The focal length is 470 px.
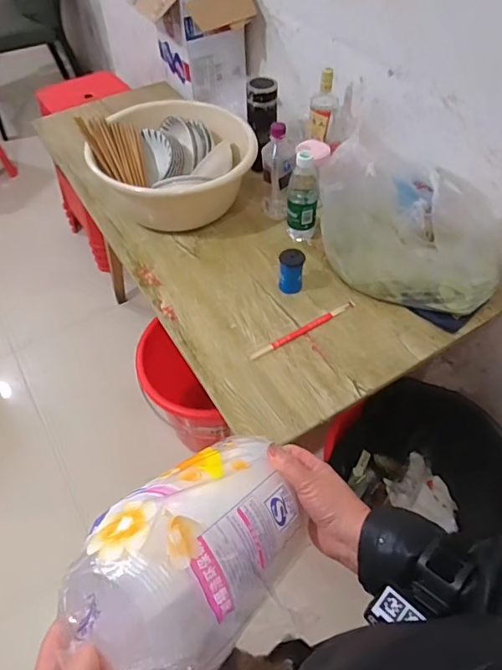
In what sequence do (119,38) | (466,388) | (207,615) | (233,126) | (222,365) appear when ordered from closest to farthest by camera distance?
(207,615) → (222,365) → (233,126) → (466,388) → (119,38)

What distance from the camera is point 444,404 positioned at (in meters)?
1.17

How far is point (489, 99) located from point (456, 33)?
0.12 m

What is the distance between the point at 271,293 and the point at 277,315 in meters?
0.06

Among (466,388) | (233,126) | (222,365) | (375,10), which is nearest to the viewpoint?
(222,365)

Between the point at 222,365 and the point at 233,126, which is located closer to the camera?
the point at 222,365

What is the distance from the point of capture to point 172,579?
13.09 inches

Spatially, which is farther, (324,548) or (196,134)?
(196,134)

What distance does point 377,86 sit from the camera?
1011mm

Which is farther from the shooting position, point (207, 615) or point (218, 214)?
point (218, 214)

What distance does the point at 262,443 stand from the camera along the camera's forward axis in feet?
1.61

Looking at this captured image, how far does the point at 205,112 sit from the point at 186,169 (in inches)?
5.59

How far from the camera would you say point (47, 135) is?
1296 millimetres

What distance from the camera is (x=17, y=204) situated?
2.38 metres

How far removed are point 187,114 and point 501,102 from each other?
2.114 feet

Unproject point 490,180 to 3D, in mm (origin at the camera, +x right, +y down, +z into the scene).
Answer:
(449, -289, 888)

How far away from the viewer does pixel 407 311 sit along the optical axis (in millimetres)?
893

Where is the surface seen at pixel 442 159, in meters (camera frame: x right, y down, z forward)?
(0.383, -0.352, 0.951)

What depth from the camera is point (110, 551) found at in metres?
0.34

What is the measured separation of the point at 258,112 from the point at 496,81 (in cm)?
48.1

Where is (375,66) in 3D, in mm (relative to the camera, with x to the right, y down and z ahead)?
(261, -564, 998)

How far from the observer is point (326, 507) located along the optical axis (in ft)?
1.47

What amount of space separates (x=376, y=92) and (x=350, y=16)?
159 millimetres
